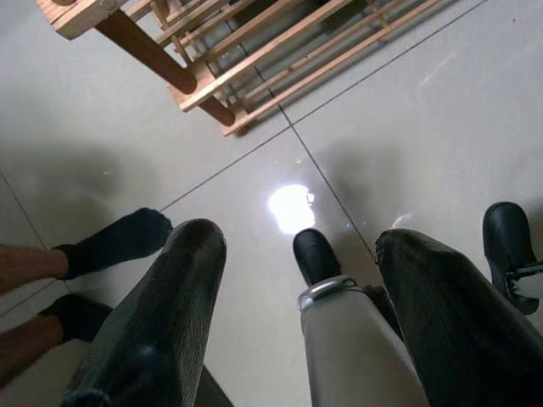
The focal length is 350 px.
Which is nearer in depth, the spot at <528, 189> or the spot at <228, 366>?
The spot at <528, 189> is the nearer one.
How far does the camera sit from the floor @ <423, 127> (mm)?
Estimated at 627 mm.
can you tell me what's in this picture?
it's a view down at a shiny tiled floor with a slatted wooden rack at the top, someone's feet in dark socks on the left, and dark gripper fingers in front.
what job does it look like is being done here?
it's hard to tell for sure, but the gripper seems to be held over the floor near a wooden rack, maybe to work with the rack.
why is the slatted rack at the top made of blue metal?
it isn't blue metal, the slatted rack looks like it's made of light brown wood.
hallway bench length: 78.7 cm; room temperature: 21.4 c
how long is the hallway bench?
the hallway bench is 78.7 cm long.
